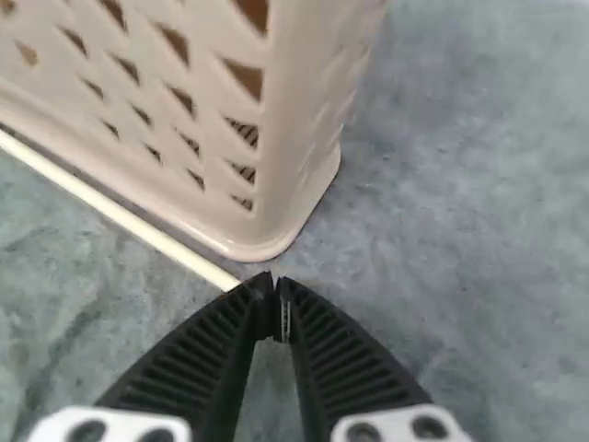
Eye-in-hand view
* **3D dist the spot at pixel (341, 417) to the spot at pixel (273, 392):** 6 cm
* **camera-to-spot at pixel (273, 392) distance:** 13 cm
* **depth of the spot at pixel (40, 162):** 16 cm
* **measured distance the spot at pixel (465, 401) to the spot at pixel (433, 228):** 6 cm
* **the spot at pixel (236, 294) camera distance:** 12 cm
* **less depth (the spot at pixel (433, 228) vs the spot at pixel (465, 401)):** the spot at pixel (465, 401)
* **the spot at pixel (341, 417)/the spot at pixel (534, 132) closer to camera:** the spot at pixel (341, 417)
